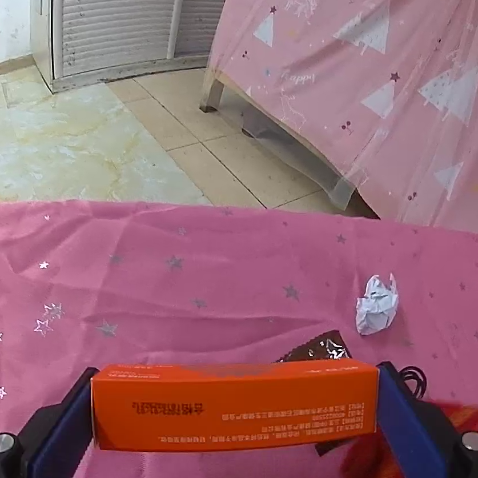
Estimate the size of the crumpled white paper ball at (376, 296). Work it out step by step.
Physical span ~ 4.0 cm
Opposite edges: (376, 274), (376, 333)
Span in pixels = 333 - 274 = 59 px
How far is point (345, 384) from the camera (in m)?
0.102
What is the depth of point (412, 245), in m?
0.292
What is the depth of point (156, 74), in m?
1.918
